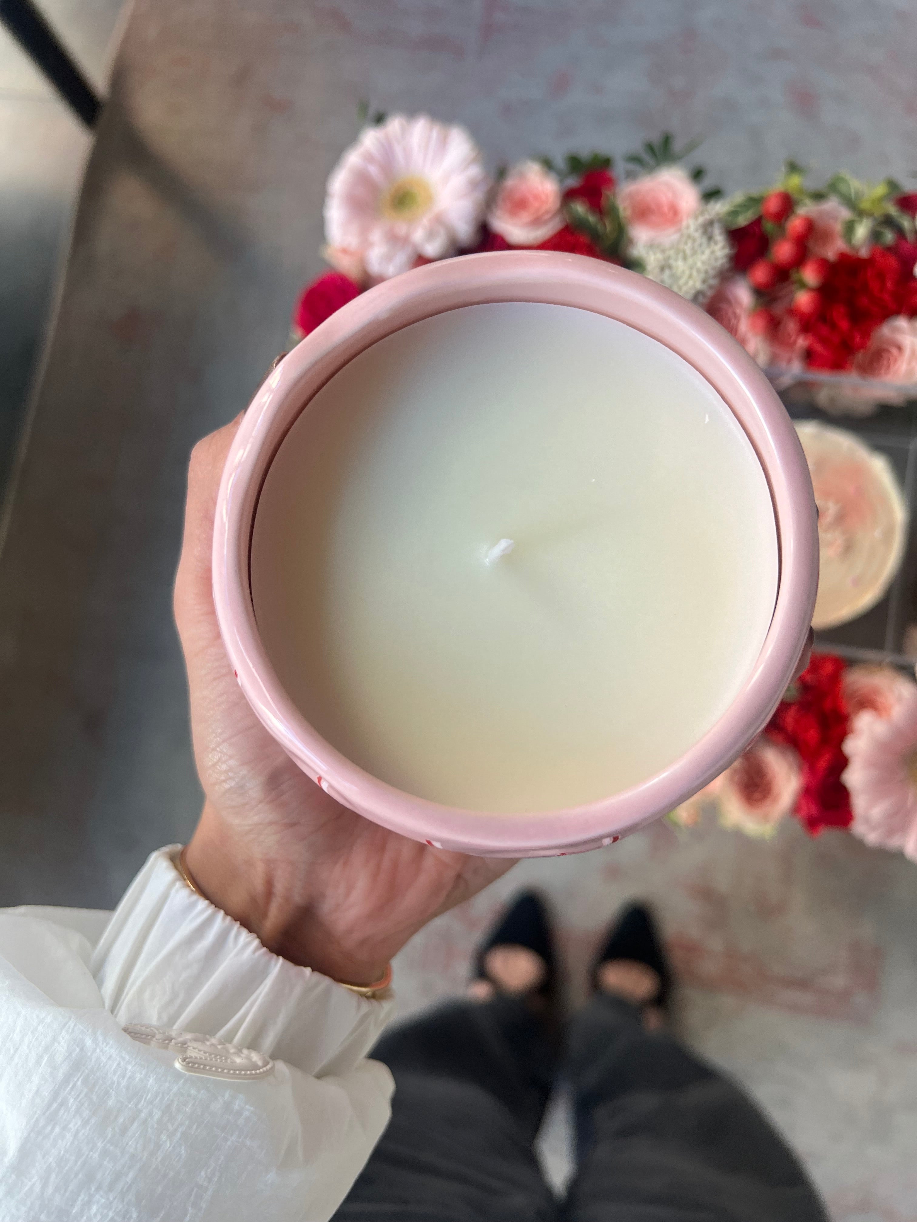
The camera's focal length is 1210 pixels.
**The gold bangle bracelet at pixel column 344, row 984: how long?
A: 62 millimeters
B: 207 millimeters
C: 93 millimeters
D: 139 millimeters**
A

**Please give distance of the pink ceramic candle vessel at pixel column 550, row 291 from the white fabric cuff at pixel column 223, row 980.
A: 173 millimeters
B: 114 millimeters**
A

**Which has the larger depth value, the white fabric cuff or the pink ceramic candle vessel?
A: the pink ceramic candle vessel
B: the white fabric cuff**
B

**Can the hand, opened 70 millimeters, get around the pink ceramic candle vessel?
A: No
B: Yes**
A

